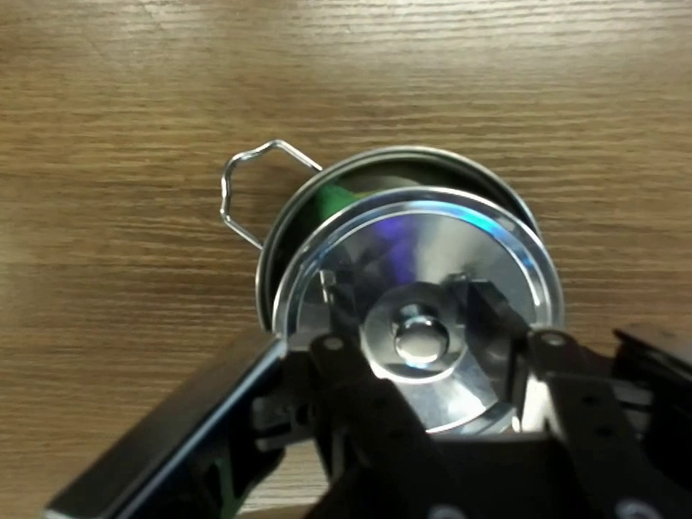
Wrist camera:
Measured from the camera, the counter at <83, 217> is 209 millimeters away.
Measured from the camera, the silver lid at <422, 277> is 175 millimeters away.
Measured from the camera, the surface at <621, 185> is 205 millimeters away.
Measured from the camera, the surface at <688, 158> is 202 millimeters away.
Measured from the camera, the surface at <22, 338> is 221 millimeters away.
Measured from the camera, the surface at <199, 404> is 99 millimeters away.
